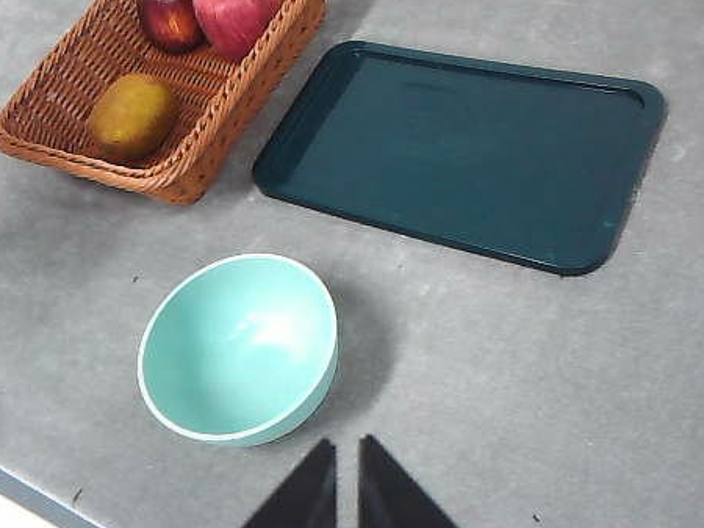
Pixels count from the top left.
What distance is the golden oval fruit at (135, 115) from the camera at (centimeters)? ~53.9 cm.
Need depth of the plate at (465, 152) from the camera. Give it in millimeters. ~504 mm.
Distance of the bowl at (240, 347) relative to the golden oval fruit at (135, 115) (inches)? ~8.2 in.
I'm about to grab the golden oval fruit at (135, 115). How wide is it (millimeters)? ~73 mm.
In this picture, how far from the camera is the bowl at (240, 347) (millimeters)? ~464 mm.
